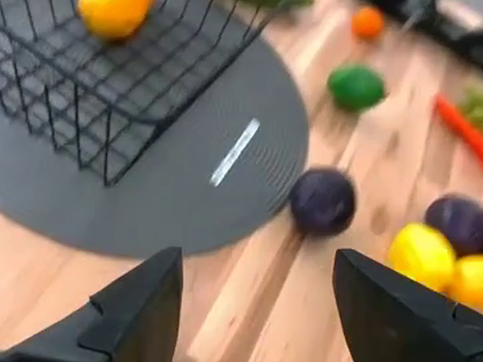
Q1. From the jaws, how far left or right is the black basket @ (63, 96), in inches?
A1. 6.3 left

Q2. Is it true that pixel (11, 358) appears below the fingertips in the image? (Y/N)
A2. Y.

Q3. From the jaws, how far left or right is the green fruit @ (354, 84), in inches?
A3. 5.3 right

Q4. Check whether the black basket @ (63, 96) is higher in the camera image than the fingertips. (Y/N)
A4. Y.

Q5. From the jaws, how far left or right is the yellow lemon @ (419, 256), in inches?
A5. 6.4 right

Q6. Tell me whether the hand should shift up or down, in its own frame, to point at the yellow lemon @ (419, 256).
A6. down

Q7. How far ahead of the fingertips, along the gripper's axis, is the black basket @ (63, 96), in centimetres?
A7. 29.9

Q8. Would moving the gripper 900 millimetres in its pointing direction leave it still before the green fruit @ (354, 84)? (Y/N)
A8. N.

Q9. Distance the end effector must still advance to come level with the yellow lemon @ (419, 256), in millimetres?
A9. 249

